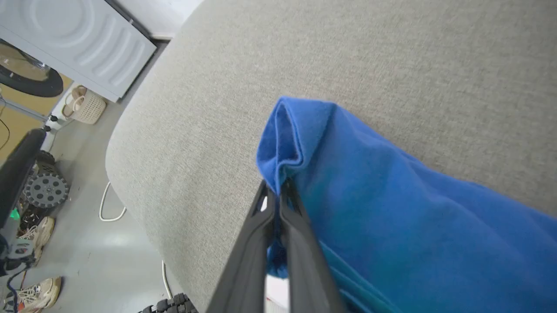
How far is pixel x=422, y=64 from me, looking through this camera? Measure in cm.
About 16.7 centimetres.
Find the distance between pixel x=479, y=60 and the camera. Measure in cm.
About 14.7 centimetres.
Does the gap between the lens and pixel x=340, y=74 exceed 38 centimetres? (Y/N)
N.
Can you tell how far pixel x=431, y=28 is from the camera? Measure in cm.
About 17.7 centimetres.
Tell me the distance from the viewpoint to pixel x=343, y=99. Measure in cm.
About 19.1 centimetres.
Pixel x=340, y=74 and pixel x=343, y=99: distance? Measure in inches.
About 1.3 inches.
